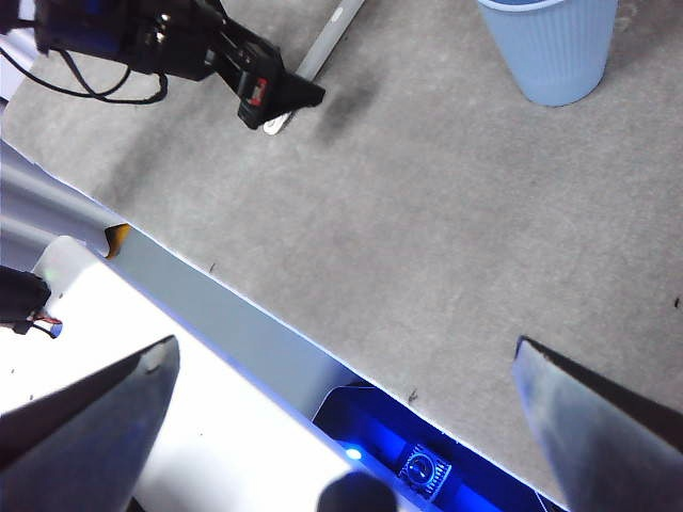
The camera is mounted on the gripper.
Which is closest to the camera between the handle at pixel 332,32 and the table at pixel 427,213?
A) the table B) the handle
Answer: A) the table
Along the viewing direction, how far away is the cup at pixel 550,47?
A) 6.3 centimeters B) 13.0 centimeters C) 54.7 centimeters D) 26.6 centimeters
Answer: D) 26.6 centimeters
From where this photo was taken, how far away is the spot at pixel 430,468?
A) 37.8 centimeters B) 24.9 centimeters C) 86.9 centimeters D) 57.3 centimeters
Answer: C) 86.9 centimeters
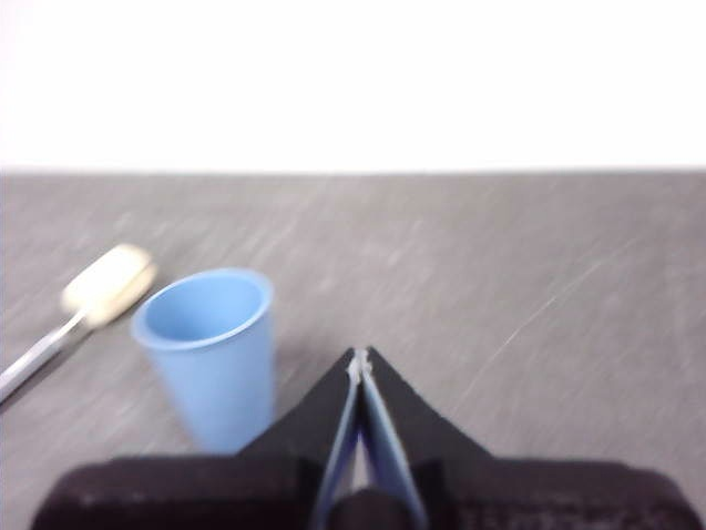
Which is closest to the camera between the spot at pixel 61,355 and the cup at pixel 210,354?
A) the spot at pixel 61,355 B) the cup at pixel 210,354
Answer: B) the cup at pixel 210,354
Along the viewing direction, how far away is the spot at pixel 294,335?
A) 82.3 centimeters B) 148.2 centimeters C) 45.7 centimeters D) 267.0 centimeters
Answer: C) 45.7 centimeters
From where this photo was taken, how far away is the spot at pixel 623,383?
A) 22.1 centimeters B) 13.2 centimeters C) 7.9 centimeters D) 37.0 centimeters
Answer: D) 37.0 centimeters
